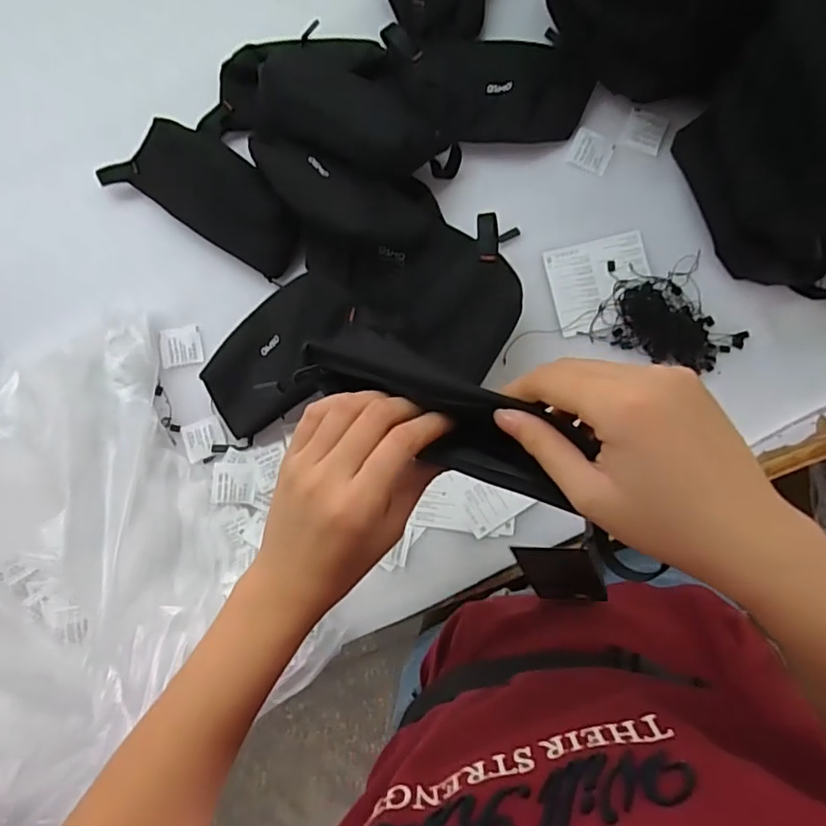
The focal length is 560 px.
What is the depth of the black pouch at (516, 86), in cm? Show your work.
Edge pixels: (422, 82), (595, 82)
Physical span: about 17.4 cm
Span in pixels = 595 - 422 = 173 px
Depth = focal length * physical span / span in pixels = 560 * 17.4 / 173 = 56.3 cm
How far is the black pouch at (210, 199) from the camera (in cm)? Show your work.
Edge pixels: (101, 168), (286, 271)
Physical span: about 21.7 cm
Span in pixels = sqrt((286 - 101)^2 + (271 - 168)^2) = 212 px
Depth = focal length * physical span / span in pixels = 560 * 21.7 / 212 = 57.3 cm
